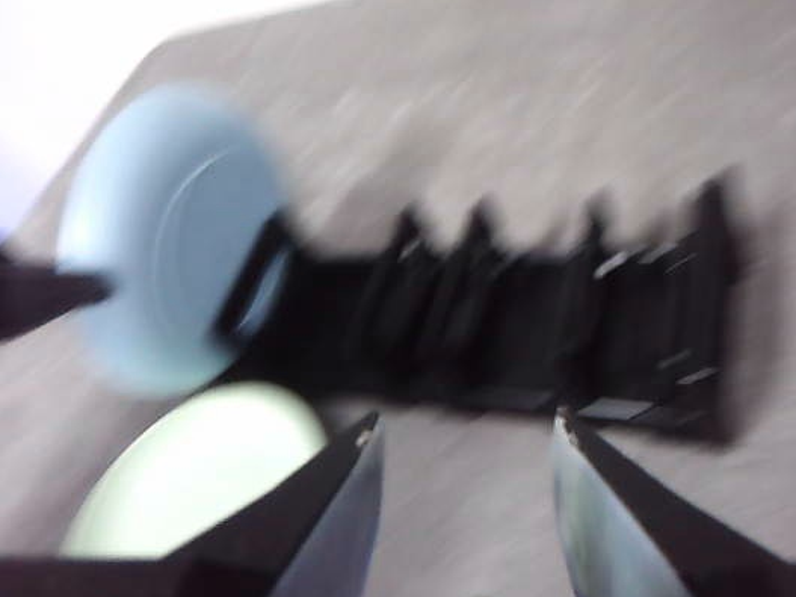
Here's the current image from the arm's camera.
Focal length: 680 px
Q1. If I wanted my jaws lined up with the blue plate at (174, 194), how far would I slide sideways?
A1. 165 mm to the left

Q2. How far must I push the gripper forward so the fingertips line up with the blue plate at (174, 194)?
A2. ~263 mm

